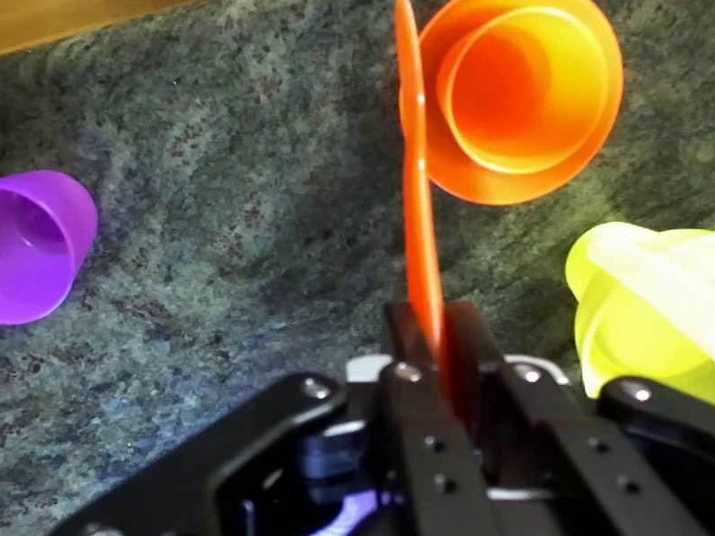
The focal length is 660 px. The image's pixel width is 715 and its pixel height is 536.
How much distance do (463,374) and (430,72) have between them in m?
0.28

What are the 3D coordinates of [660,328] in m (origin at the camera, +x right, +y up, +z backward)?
(0.155, -0.031, -0.351)

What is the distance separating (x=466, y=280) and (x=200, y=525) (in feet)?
1.23

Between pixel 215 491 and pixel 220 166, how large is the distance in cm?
33.6

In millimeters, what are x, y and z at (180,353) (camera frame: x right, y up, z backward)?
(-124, -60, -449)

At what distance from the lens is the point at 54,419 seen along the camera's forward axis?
457 mm

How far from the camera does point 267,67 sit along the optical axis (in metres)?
0.39

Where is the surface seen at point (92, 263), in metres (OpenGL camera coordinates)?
(-0.175, 0.003, -0.420)

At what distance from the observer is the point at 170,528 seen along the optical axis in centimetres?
8.4

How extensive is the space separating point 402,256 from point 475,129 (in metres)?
0.09

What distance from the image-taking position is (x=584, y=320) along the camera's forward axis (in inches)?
13.53

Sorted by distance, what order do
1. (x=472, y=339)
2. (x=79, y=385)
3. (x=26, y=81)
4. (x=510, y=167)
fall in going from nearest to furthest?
1. (x=472, y=339)
2. (x=510, y=167)
3. (x=26, y=81)
4. (x=79, y=385)

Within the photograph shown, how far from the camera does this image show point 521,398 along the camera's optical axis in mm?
121

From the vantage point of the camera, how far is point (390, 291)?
0.45 m

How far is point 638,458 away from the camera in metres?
0.10

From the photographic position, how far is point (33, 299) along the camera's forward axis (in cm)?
35.5

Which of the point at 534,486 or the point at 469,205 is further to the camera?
the point at 469,205

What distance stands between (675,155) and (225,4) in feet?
0.96

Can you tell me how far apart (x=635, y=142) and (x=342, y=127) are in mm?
183

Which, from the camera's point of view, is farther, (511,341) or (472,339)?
(511,341)

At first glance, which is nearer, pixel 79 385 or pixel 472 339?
pixel 472 339

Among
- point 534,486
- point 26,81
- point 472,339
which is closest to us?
point 534,486

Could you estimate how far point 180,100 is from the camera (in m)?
0.39
